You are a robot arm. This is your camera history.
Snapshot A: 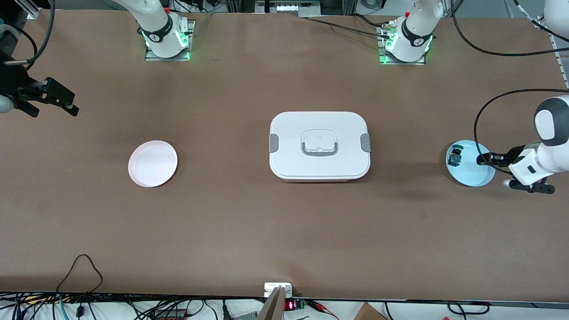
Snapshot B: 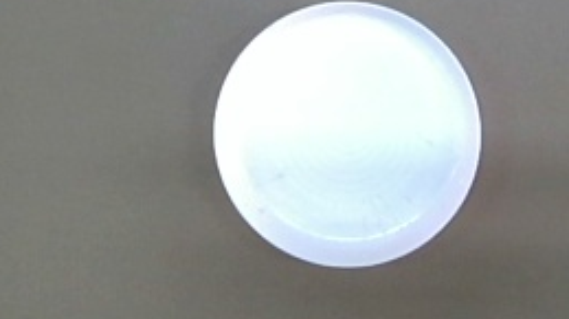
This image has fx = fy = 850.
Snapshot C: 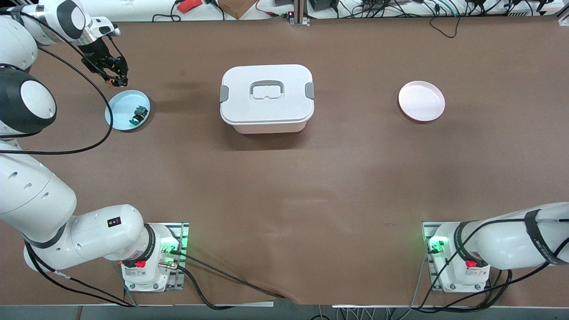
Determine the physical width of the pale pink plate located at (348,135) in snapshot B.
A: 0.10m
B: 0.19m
B
